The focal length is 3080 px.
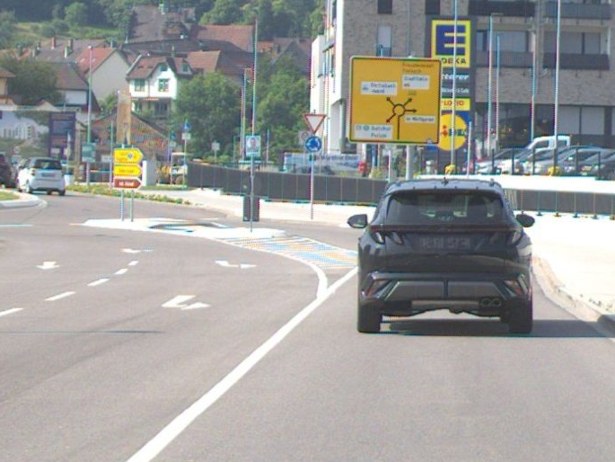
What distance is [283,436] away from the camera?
19638 mm

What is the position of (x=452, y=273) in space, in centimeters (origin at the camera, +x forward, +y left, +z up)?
(3148, -149, -43)

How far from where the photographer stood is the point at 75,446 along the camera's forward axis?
1863 cm

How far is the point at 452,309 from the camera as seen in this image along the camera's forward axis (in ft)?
104

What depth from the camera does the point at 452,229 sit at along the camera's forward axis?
31.6 meters

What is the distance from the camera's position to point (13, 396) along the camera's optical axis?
2320 cm

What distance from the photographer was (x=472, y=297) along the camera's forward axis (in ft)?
103

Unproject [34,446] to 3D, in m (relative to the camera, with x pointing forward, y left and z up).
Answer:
(18.62, 1.64, -1.28)

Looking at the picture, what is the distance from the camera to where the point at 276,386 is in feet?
81.1

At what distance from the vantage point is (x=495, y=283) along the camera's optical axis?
31549mm

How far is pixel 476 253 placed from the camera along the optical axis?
31335 millimetres

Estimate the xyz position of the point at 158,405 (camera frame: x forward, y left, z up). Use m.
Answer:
(22.27, 1.07, -1.25)
